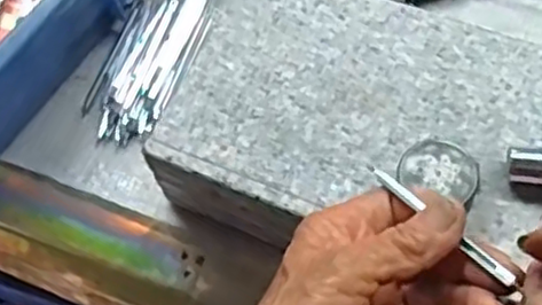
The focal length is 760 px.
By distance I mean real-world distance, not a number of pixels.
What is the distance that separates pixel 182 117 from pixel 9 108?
0.13 metres

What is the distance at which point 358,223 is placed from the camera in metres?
0.31

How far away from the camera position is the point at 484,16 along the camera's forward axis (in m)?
0.51

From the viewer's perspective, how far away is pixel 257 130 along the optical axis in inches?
16.09

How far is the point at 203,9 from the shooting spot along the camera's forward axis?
20.59 inches

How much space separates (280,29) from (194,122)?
0.07m

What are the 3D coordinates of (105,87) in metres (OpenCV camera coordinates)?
(-0.112, -0.044, 0.516)

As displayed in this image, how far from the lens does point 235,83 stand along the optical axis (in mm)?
423

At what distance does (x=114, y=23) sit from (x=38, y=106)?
3.12 inches

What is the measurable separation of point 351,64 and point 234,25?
0.241ft

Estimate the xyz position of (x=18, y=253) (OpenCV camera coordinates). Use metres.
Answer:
(-0.176, 0.070, 0.543)

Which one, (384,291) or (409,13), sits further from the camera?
(409,13)

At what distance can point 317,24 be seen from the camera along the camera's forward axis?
43.2 centimetres

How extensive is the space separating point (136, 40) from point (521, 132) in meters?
0.27

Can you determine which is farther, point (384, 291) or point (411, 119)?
point (411, 119)

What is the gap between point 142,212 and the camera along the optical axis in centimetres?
47.8

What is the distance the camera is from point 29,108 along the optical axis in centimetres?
50.3

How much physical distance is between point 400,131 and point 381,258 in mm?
130

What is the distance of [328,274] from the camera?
273mm

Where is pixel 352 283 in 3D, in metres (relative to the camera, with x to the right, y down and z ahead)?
(0.029, 0.046, 0.270)
